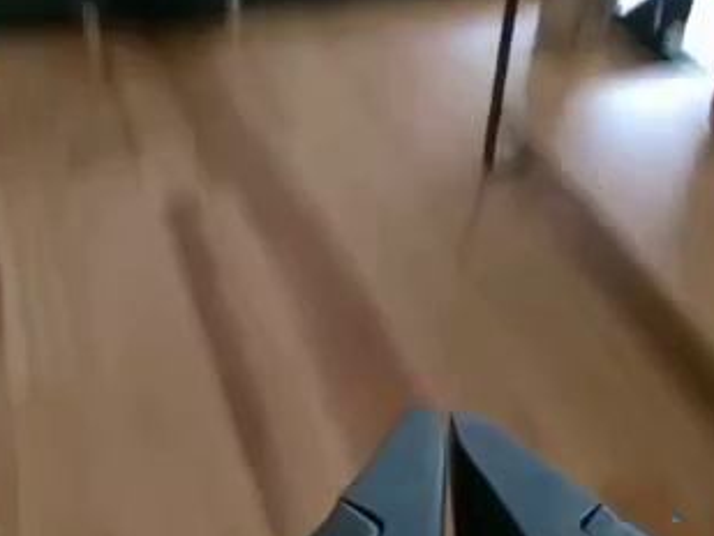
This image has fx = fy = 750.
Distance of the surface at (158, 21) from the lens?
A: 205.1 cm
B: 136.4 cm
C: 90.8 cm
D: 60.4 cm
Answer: D
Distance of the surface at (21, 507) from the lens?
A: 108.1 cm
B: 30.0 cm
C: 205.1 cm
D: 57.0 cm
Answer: B
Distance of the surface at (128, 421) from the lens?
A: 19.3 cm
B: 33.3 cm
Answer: B
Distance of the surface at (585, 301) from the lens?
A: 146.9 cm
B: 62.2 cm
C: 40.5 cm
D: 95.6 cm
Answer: C
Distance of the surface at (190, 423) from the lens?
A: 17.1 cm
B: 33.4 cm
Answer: B
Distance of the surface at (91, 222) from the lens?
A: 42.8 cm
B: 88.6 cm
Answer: A
